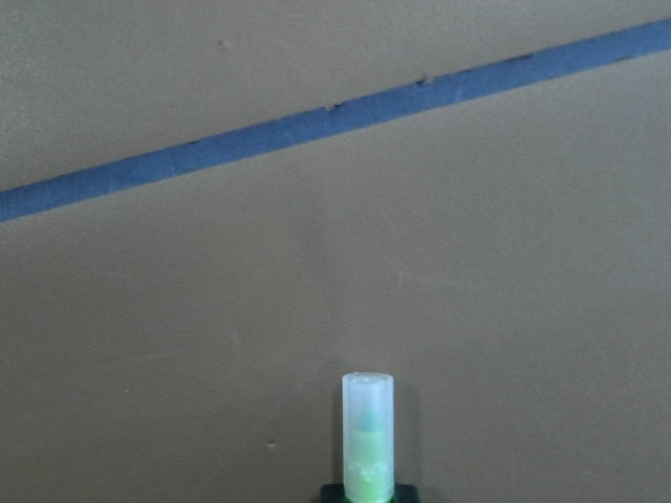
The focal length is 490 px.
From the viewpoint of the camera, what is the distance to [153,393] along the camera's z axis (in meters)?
0.16

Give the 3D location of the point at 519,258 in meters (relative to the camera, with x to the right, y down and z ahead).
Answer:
(0.060, 0.001, 0.158)

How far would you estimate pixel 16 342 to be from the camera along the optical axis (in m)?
0.16

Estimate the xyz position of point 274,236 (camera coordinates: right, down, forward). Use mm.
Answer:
(-20, -6, 160)

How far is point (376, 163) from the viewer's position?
0.16 metres

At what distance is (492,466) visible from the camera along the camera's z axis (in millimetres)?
157

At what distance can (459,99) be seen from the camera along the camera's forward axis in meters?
0.16

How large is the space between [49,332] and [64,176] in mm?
52

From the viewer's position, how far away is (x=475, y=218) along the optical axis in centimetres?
15.9

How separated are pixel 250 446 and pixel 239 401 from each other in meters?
0.01

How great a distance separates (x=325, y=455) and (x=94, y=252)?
3.97 inches

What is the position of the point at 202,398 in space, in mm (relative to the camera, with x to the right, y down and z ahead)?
(-43, 47, 159)

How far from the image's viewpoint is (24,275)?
0.16 m

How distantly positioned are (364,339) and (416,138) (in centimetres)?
6.8

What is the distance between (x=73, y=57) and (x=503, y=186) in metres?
0.15

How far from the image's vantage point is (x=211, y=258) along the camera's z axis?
16.0 cm

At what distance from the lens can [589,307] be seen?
15.7 centimetres

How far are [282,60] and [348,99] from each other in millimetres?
25
